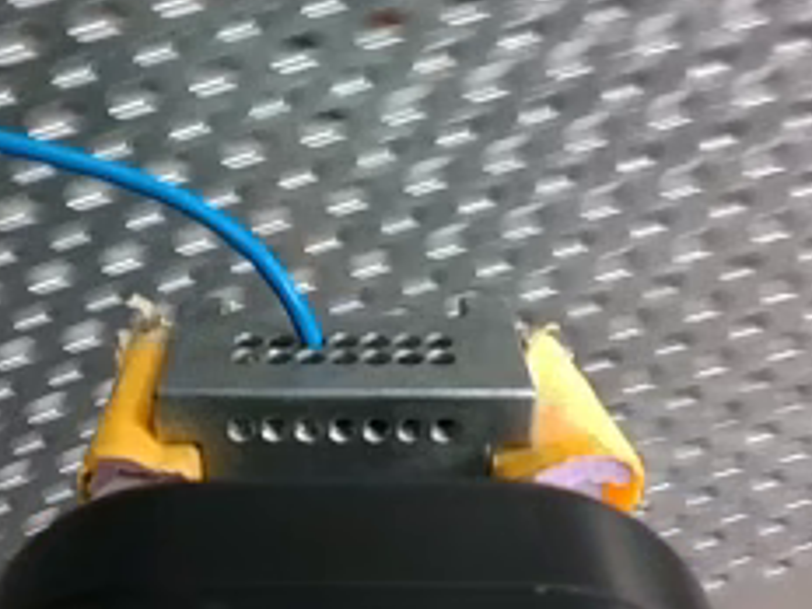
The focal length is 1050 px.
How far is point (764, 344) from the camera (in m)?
0.289
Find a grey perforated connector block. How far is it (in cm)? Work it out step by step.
Pixel: (390, 404)
Endpoints: (158, 403), (528, 385)
Size in the image = sqrt((528 - 158)^2 + (403 - 385)^2) = 370 px
Real size ≈ 4.0 cm
Depth = focal length * real size / size in the image = 1050 * 4.0 / 370 = 11.4 cm
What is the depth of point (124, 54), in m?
0.237
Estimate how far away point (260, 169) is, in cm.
25.4
